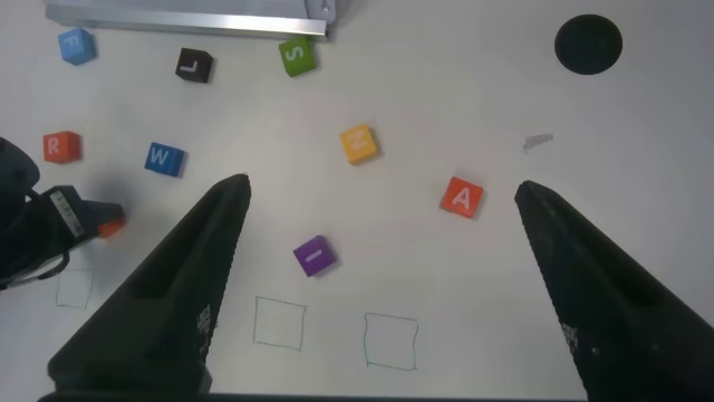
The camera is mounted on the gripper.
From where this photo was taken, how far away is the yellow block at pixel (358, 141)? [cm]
34.6 centimeters

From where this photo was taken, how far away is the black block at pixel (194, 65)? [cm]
37.5 centimeters

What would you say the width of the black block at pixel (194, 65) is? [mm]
32 millimeters

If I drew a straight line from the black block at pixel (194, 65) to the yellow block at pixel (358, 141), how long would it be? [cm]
19.3 centimeters

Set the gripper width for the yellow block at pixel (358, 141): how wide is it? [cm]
2.9 centimeters

